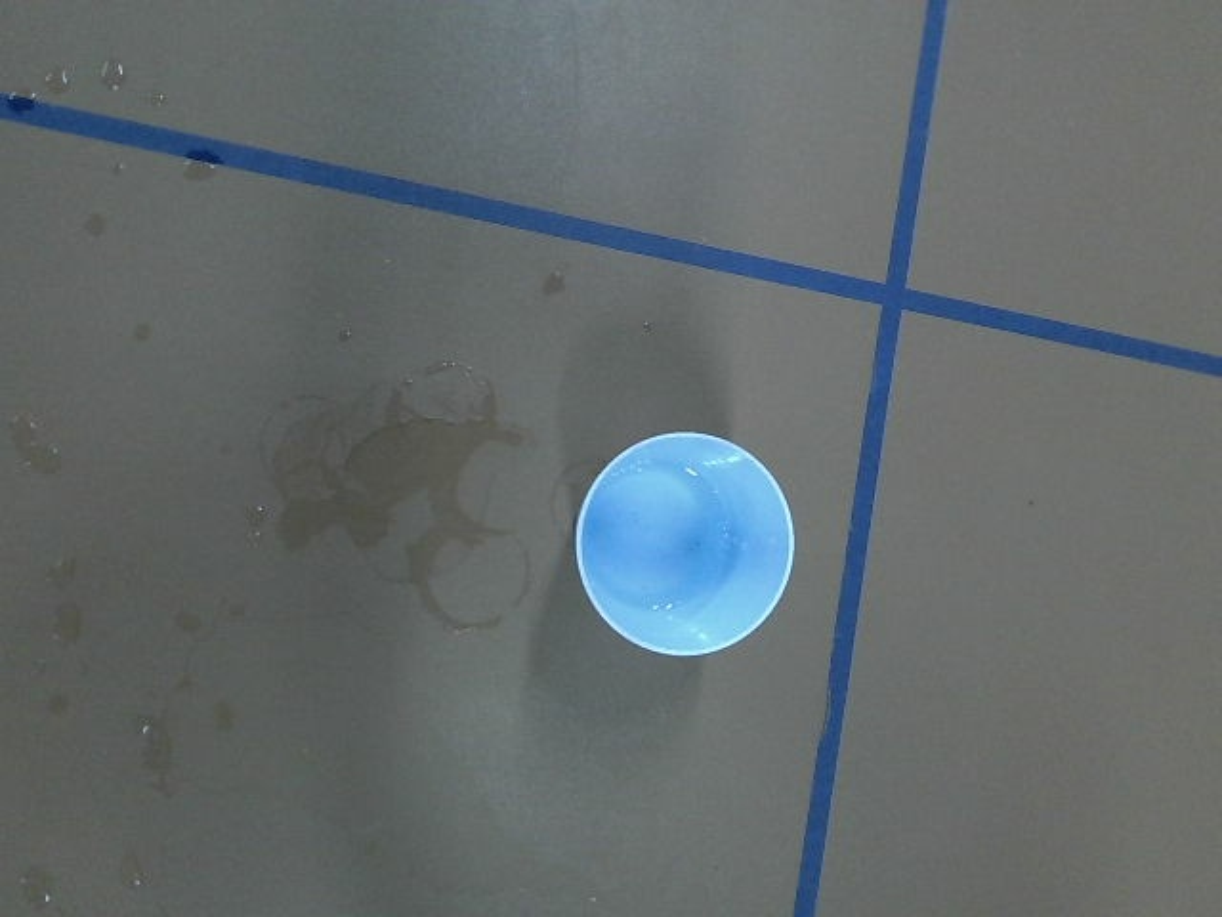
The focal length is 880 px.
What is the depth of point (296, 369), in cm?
36.5
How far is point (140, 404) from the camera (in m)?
0.35
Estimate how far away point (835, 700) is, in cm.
40.1
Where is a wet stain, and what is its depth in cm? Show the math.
Location: (41, 457)
Edge pixels: (10, 419), (56, 473)
Span in the image = sqrt((56 - 10)^2 + (473 - 419)^2) = 71 px
Physical span: about 2.7 cm
Depth = focal length * physical span / span in the image = 880 * 2.7 / 71 = 33.5 cm
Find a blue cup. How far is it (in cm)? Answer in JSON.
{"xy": [684, 524], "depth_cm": 38.2}
